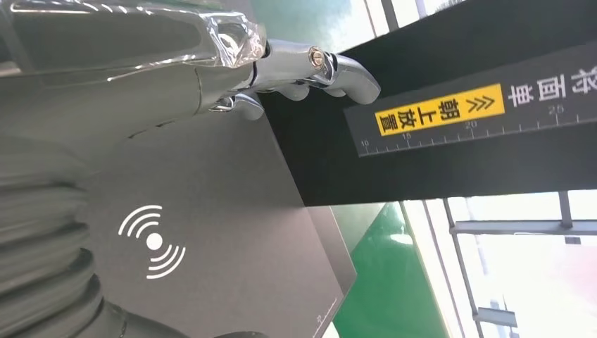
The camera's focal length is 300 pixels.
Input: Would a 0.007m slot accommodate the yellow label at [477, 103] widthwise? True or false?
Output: False
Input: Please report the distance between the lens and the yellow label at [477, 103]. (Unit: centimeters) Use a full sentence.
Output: Along the camera's viewing axis, the yellow label at [477, 103] is 18.3cm out.
